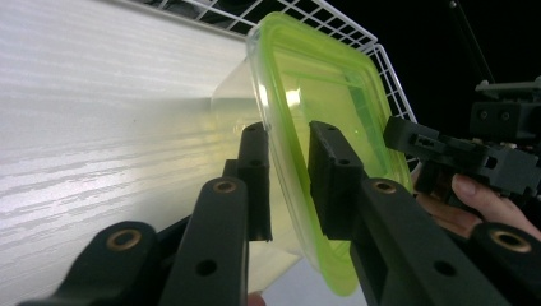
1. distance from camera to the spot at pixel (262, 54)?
0.124 metres
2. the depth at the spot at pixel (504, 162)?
0.189 metres
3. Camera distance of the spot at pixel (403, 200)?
0.068 metres
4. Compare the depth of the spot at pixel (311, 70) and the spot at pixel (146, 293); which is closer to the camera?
the spot at pixel (146, 293)
